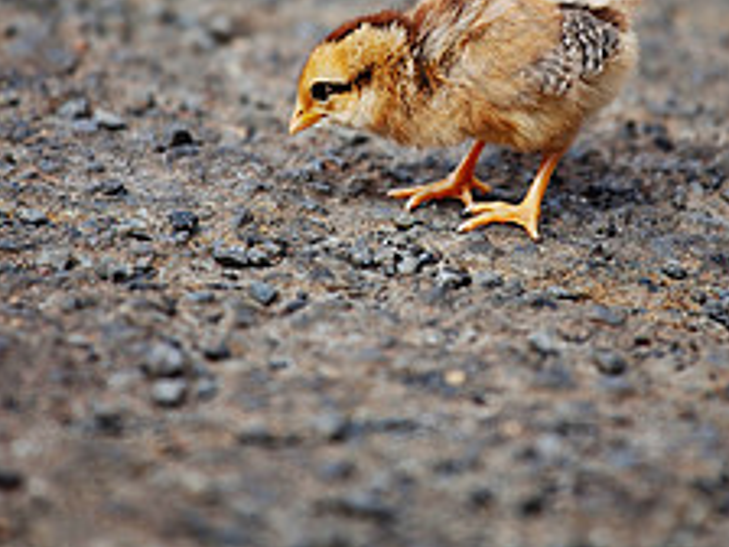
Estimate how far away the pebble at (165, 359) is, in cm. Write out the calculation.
Opposite edges: (141, 363), (188, 363)
True size ≈ 14.4 cm
Size in pixels = 188 − 141 = 47 px
Focal length ≈ 1250 px
Depth = focal length × true size ÷ size in pixels = 1250 × 14.4 ÷ 47 = 383.0 cm
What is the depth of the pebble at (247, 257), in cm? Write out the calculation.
Opposite edges: (211, 257), (275, 256)
True size ≈ 22.5 cm
Size in pixels = √((275 − 211)² + (257 − 256)²) = 64 px
Depth = focal length × true size ÷ size in pixels = 1250 × 22.5 ÷ 64 = 439.5 cm
